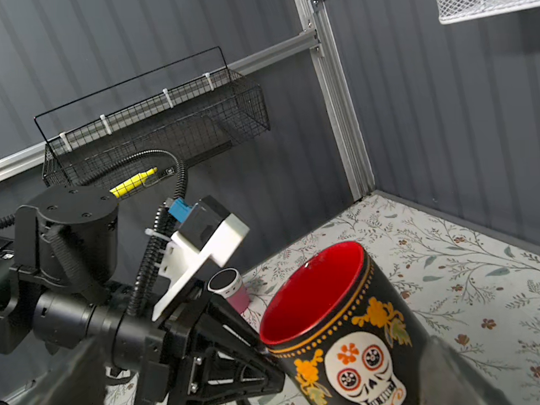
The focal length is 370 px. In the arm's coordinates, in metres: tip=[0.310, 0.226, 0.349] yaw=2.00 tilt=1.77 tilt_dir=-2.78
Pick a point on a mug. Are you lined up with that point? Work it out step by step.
Mug: pixel (350, 351)
Where the gripper would land if it went straight down: below the image
Gap right in the image ≈ 0.017 m
Gap up in the image ≈ 0.119 m
Image right, in the arm's axes = (cos(yaw), sin(yaw)) = (cos(2.00), sin(2.00)) = (-0.416, 0.909)
Image up, in the arm's axes = (-sin(yaw), cos(yaw)) = (-0.909, -0.416)
Move = gap right × image right + gap up × image up = 0.017 × (-0.416, 0.909) + 0.119 × (-0.909, -0.416) = (-0.115, -0.034) m
Target = tip + move = (0.310, 0.226) + (-0.115, -0.034) = (0.195, 0.192) m
Distance to move = √((-0.115)² + (-0.034)²) = 0.120 m
Lined up (within 0.02 m)? 0.120 ≥ 0.02, so no
